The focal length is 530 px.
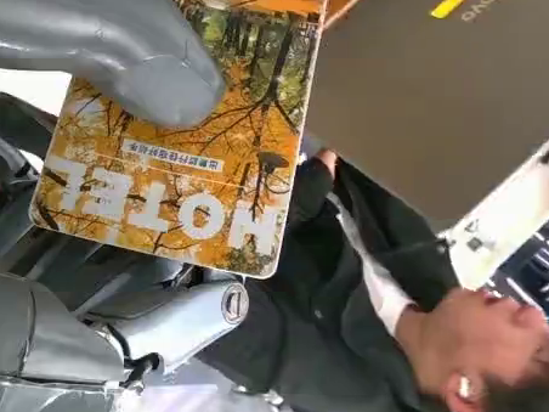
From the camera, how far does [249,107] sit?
122 mm

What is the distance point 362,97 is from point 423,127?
0.187 ft

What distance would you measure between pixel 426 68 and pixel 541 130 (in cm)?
9.7

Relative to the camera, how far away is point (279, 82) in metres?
0.124

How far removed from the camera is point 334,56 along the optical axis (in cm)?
45.4

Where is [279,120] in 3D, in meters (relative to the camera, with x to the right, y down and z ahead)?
(0.001, -0.020, 0.123)

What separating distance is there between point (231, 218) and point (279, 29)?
0.151 ft

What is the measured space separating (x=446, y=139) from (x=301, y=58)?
0.894ft

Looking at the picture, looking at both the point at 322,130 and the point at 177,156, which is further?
the point at 322,130

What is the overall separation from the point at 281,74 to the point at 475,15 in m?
0.352

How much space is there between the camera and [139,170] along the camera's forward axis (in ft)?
0.390

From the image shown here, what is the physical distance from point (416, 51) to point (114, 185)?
358mm

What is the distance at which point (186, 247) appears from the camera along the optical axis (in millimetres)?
119

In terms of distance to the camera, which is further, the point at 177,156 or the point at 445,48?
the point at 445,48

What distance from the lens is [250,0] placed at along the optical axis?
4.87 inches

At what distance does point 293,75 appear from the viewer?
12.4 cm

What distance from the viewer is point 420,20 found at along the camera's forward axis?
0.439 meters

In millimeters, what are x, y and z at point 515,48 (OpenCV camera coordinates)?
(169, -112, 391)

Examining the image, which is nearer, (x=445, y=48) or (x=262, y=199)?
(x=262, y=199)

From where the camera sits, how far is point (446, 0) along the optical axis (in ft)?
1.439

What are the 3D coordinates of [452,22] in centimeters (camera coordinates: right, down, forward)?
(13.7, -14.4, 42.5)
